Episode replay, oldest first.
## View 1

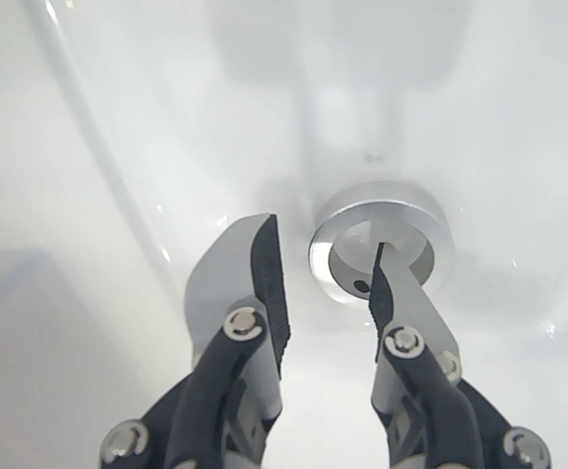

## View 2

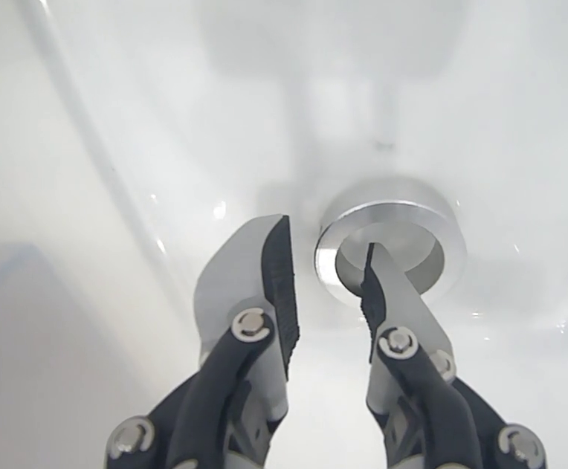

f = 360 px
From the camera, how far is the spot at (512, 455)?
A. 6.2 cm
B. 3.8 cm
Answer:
A
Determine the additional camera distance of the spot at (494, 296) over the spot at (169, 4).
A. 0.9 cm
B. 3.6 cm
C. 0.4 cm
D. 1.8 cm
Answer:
B
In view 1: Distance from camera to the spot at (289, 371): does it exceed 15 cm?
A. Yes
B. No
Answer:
A
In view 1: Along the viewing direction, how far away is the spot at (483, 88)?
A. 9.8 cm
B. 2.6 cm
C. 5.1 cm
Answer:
A
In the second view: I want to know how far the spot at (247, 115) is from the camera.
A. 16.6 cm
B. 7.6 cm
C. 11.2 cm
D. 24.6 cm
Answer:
C
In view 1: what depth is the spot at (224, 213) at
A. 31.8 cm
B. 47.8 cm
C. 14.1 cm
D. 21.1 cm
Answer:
C
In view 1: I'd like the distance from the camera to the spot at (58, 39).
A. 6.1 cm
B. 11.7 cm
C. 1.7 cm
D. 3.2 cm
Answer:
B
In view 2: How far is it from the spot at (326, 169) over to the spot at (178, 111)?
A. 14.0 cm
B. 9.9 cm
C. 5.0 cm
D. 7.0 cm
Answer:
C
